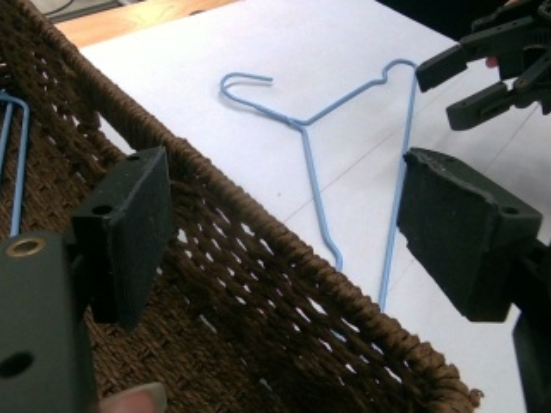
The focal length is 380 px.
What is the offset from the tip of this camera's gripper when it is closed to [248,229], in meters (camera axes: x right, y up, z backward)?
(-0.012, -0.014, -0.051)

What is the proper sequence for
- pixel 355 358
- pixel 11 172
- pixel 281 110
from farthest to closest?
pixel 281 110, pixel 11 172, pixel 355 358

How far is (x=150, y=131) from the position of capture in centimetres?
17.6

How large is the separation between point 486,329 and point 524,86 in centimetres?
16.9

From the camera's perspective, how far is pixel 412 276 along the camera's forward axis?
28.4cm

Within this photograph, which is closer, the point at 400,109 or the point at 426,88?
the point at 426,88

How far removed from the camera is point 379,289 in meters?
0.272

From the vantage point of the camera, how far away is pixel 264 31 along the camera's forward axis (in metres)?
0.480

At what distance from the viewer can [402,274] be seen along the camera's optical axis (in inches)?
11.18

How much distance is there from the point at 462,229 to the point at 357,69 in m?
0.415

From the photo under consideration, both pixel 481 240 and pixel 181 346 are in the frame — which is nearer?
pixel 481 240

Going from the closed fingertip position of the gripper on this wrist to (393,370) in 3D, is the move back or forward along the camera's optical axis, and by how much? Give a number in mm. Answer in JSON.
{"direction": "forward", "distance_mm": 24}

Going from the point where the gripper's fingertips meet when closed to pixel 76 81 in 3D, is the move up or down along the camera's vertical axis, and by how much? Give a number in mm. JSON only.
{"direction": "up", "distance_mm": 67}

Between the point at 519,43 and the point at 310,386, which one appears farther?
the point at 519,43

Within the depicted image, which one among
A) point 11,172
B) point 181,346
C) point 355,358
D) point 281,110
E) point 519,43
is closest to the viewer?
point 355,358

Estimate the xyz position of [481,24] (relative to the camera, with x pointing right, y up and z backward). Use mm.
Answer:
(171, 151, -316)

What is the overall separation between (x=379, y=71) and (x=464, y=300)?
0.431m

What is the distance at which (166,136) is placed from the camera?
17.2cm

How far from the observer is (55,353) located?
50mm

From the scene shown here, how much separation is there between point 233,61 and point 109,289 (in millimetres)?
392

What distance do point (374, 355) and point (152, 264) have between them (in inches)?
3.38

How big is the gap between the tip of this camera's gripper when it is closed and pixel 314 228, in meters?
0.192

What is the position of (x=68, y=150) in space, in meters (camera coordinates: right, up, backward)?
(-0.165, 0.044, -0.289)

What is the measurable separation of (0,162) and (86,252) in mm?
261

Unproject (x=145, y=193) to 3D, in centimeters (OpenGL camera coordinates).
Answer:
(-3.3, 0.3, -9.3)

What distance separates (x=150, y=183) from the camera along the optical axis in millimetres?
97

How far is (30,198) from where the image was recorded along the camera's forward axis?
0.858 feet
